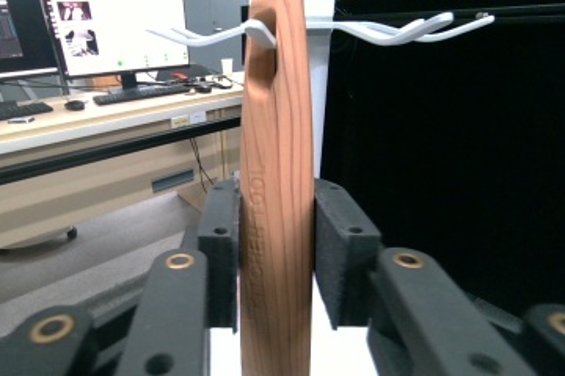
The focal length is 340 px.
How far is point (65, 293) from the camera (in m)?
1.43
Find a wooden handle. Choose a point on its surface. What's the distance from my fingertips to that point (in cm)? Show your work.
Where the fingertips would meet: at (268, 207), depth ≈ 11.2 cm
Wooden handle: at (277, 132), depth ≈ 9.1 cm
Ahead = object depth - fingertip depth = 9.1 - 11.2 = -2.1 cm
Right of the fingertips ≈ 0.0 cm
Down from the fingertips ≈ -2.1 cm
Straight-line distance = √(ahead² + right² + down²) = √((-2.1)² + 0.0² + (-2.1)²) = 3.0 cm
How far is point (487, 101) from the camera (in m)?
0.91
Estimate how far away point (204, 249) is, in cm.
7.7
